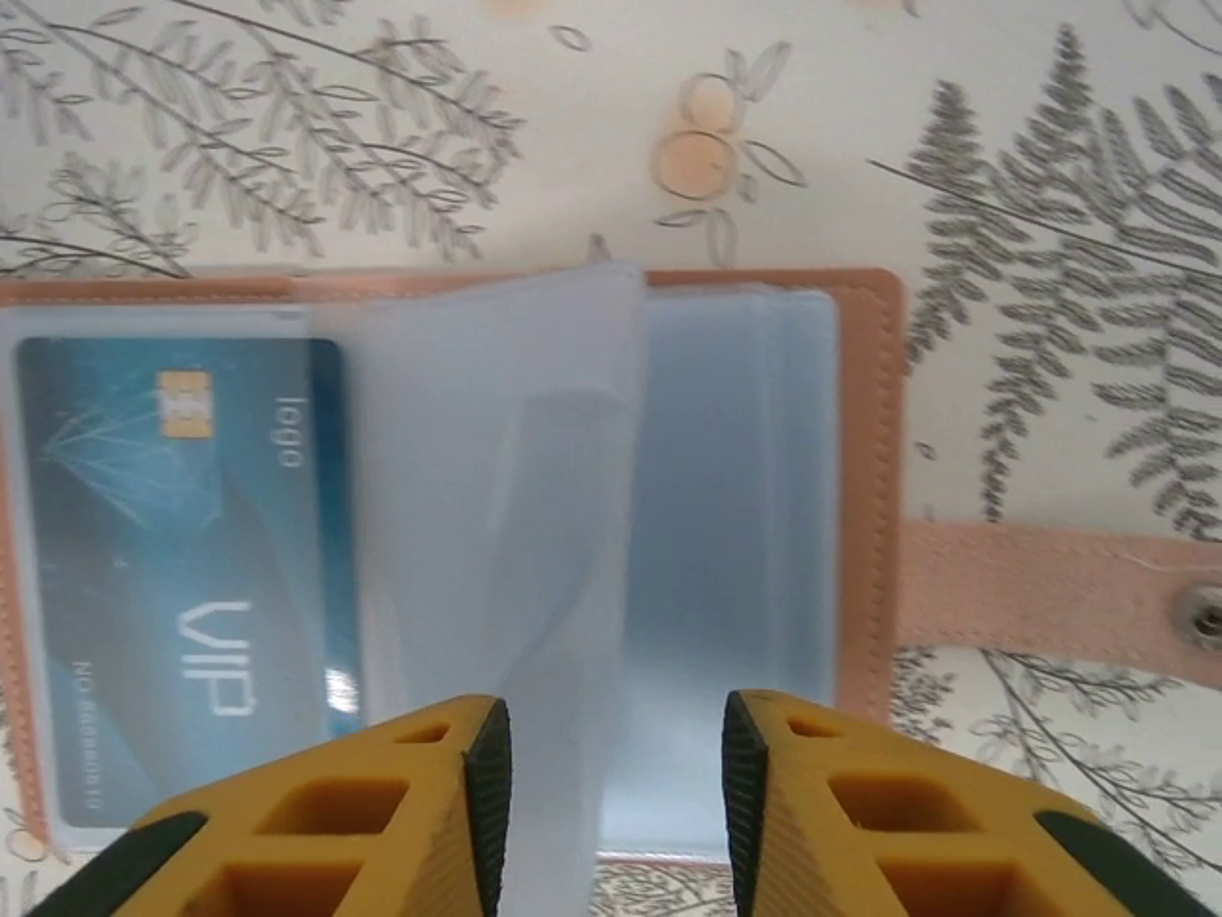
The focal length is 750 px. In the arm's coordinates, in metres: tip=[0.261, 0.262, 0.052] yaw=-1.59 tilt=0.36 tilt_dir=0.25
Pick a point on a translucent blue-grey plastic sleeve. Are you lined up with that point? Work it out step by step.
Translucent blue-grey plastic sleeve: at (545, 497)
Where the gripper would land: (636, 640)
Offset right in the image ≈ -0.014 m
Offset up in the image ≈ 0.024 m
Image right, in the arm's axes = (cos(yaw), sin(yaw)) = (cos(-1.59), sin(-1.59)) = (-0.019, -1.000)
Image up, in the arm's axes = (-sin(yaw), cos(yaw)) = (1.000, -0.019)
Move = offset right · image right + offset up · image up = -0.014 · (-0.019, -1.000) + 0.024 · (1.000, -0.019) = (0.024, 0.014) m
New position = tip + move = (0.261, 0.262) + (0.024, 0.014) = (0.285, 0.276) m
Length of the move = √(0.024² + 0.014²) = 0.028 m
Lined up (within 0.02 m)? 0.028 ≥ 0.02, so no
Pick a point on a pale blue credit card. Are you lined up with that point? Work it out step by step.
Pale blue credit card: at (182, 516)
Where the gripper would land: (636, 640)
Offset right in the image ≈ -0.076 m
Offset up in the image ≈ 0.021 m
Image right, in the arm's axes = (cos(yaw), sin(yaw)) = (cos(-1.59), sin(-1.59)) = (-0.019, -1.000)
Image up, in the arm's axes = (-sin(yaw), cos(yaw)) = (1.000, -0.019)
Move = offset right · image right + offset up · image up = -0.076 · (-0.019, -1.000) + 0.021 · (1.000, -0.019) = (0.022, 0.076) m
New position = tip + move = (0.261, 0.262) + (0.022, 0.076) = (0.283, 0.338) m
Length of the move = √(0.022² + 0.076²) = 0.079 m
Lined up (within 0.02 m)? 0.079 ≥ 0.02, so no
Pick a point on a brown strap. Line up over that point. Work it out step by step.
Brown strap: at (1051, 583)
Where the gripper would land: (636, 640)
Offset right in the image ≈ 0.067 m
Offset up in the image ≈ 0.010 m
Image right, in the arm's axes = (cos(yaw), sin(yaw)) = (cos(-1.59), sin(-1.59)) = (-0.019, -1.000)
Image up, in the arm's axes = (-sin(yaw), cos(yaw)) = (1.000, -0.019)
Move = offset right · image right + offset up · image up = 0.067 · (-0.019, -1.000) + 0.010 · (1.000, -0.019) = (0.009, -0.067) m
New position = tip + move = (0.261, 0.262) + (0.009, -0.067) = (0.270, 0.195) m
Length of the move = √(0.009² + (-0.067)²) = 0.068 m
Lined up before moving (within 0.02 m)? 0.068 ≥ 0.02, so no
